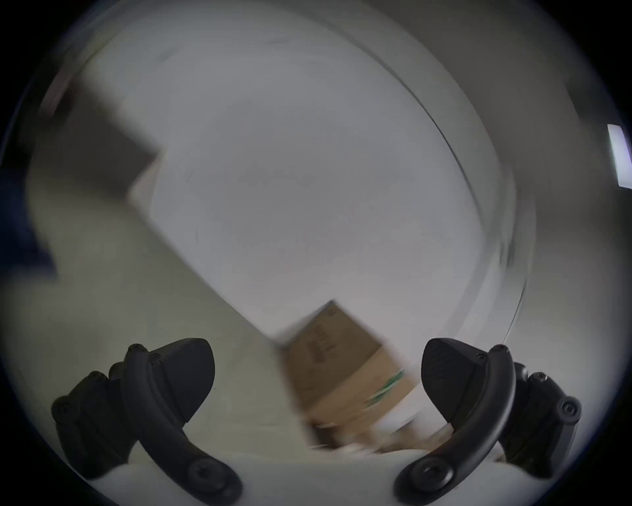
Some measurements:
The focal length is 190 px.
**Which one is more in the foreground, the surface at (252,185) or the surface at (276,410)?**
The surface at (276,410).

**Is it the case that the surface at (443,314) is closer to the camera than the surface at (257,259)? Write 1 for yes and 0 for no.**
0

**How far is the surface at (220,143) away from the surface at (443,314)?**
2.632 meters.

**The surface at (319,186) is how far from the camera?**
1.174 meters.

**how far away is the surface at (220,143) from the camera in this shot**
0.937 meters.

